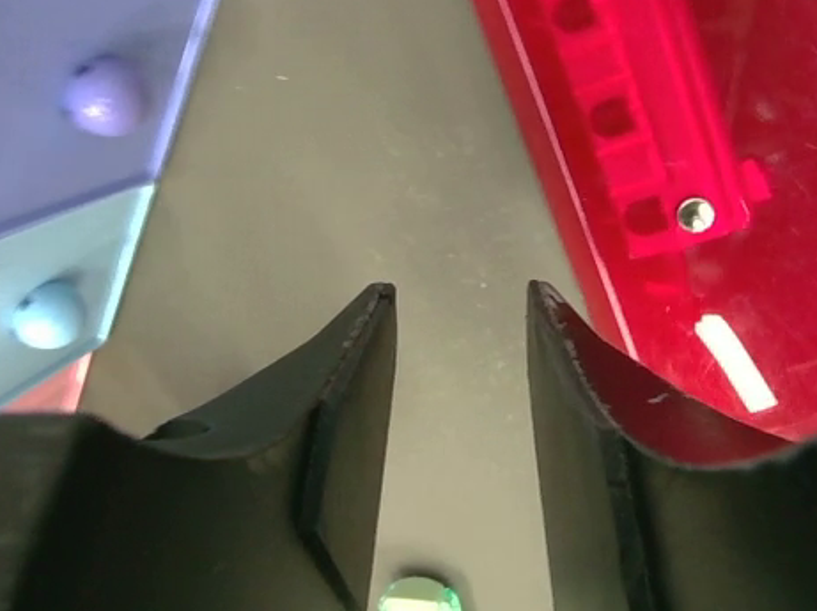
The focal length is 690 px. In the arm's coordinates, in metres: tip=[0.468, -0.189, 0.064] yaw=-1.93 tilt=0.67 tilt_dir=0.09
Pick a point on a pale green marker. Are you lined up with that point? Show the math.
Pale green marker: at (419, 604)
Where the gripper would land if it went straight down: (508, 241)
Offset right in the image ≈ -0.028 m
Offset up in the image ≈ -0.127 m
Image right, in the arm's axes = (cos(yaw), sin(yaw)) = (cos(-1.93), sin(-1.93)) = (-0.352, -0.936)
Image up, in the arm's axes = (-sin(yaw), cos(yaw)) = (0.936, -0.352)
Move = offset right × image right + offset up × image up = -0.028 × (-0.352, -0.936) + (-0.127) × (0.936, -0.352) = (-0.109, 0.071) m
Goal = tip + move = (0.468, -0.189) + (-0.109, 0.071) = (0.359, -0.118) m
Length of the move = √((-0.109)² + 0.071²) = 0.130 m
Lined up (within 0.02 m)? 0.130 ≥ 0.02, so no
